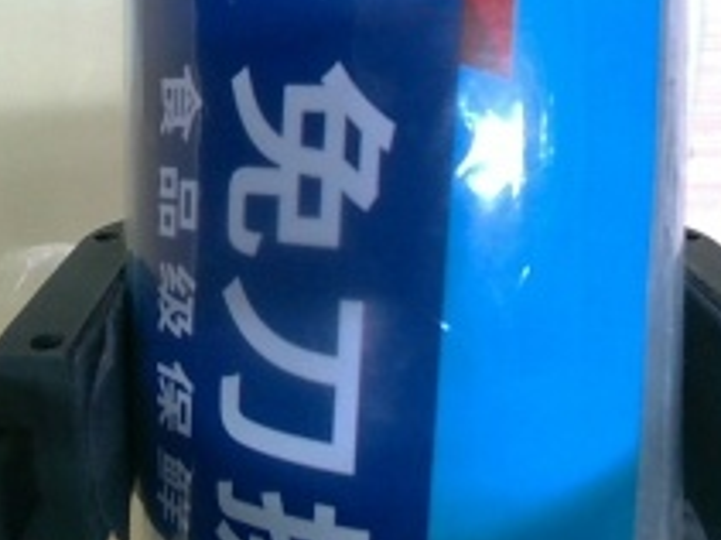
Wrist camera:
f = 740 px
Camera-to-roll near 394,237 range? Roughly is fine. 6 centimeters.
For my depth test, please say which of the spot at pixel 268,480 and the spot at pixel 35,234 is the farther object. The spot at pixel 35,234.
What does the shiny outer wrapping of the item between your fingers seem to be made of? Plastic film
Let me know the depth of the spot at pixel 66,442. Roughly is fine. 7 centimeters.
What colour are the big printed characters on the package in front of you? The big characters are white.
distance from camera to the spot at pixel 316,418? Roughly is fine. 6 centimeters.
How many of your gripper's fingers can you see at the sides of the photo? You can see two gripper fingers, one on each side.
